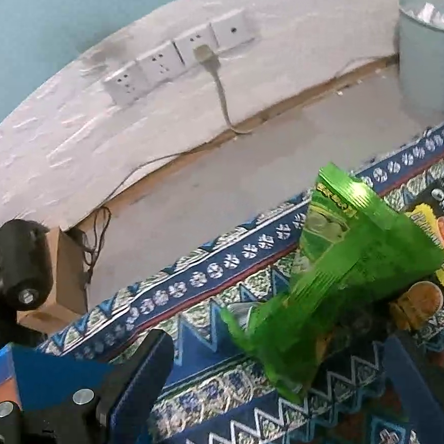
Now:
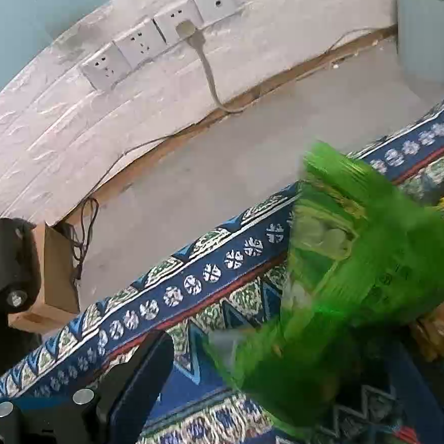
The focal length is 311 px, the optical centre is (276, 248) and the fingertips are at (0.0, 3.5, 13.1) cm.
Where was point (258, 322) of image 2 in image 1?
[267, 302]
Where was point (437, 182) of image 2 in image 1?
[415, 194]
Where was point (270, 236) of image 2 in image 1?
[279, 234]
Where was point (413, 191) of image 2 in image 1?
[395, 201]
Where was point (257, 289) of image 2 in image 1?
[267, 275]
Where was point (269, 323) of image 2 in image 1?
[276, 303]
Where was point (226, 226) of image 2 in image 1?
[244, 225]
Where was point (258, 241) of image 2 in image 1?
[270, 237]
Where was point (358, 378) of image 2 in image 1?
[347, 349]
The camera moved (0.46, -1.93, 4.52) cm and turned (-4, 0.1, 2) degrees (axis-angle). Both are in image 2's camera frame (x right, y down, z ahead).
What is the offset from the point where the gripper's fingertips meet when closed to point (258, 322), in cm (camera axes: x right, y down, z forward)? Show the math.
Match in image 1: (267, 302)
Lens distortion: small
Without the rotation = (267, 302) rotated by (4, -0.1, -2) degrees = (268, 280)
Shift in y = 280 − 322 = -42 px
Pixels from centre = 280 − 248 = 32 px
Depth = (focal length × move down − pixels from centre × move ahead) ÷ shift = (311 × (-1.93) − 32 × 4.52) ÷ (-42) = (-600.23 − 144.64) ÷ (-42) = -744.87 ÷ (-42) = 17.7 cm
Right of the camera = (x − centre x) × depth ÷ focal length = (258 − 276) × 17.7 ÷ 311 = -1.0 cm
Down from the camera = (y − centre y) × depth ÷ focal length = (322 − 248) × 17.7 ÷ 311 = 4.2 cm
Offset = (right, down, depth) − fingertips = (-1.0, 4.2, 17.7) − (0.0, 3.5, 13.1) = (-1.0, 0.7, 4.6) cm
Between the fingers? no
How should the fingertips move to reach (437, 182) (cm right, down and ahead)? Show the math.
Match in image 1: (415, 194)
Lens distortion: too large to triangulate
Depth ≈ 17.5 cm
Right of the camera ≈ 10.2 cm
Down from the camera ≈ -4.2 cm
Offset = (right, down, depth) − fingertips = (10.2, -4.2, 17.5) − (0.0, 3.5, 13.1) = (10.2, -7.7, 4.4) cm
Between the fingers? no
